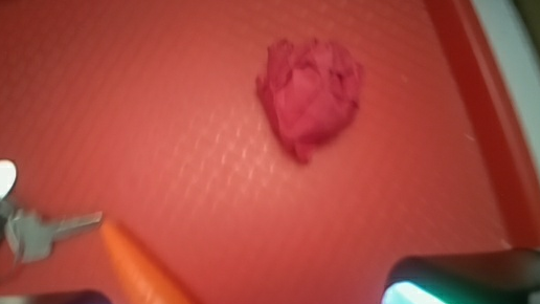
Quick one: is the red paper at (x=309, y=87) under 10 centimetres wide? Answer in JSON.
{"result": true}
